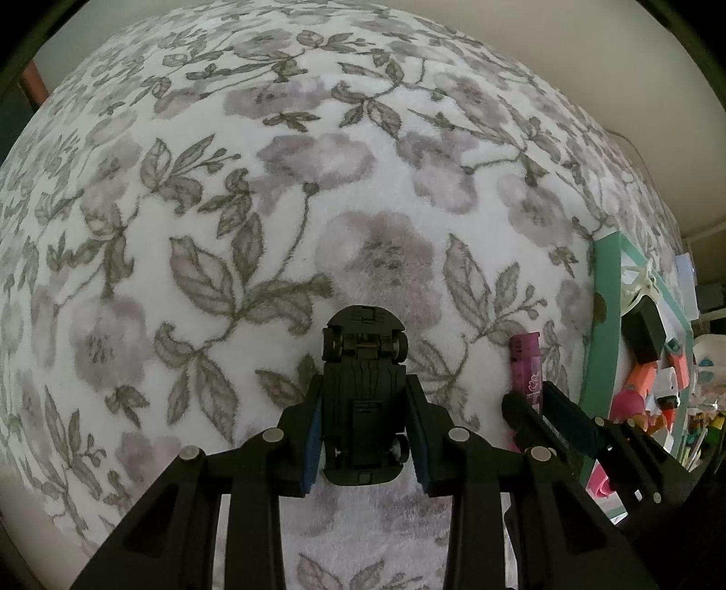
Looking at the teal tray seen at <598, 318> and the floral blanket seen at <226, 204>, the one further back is the teal tray.
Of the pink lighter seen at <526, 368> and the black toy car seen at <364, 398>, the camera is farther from the pink lighter.
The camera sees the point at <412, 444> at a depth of 91 millimetres.
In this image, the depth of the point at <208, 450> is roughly 112 millimetres.
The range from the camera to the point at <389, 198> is 148 millimetres.
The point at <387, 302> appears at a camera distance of 138 millimetres.
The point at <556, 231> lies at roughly 168 millimetres from the camera.
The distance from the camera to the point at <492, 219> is 158 millimetres.
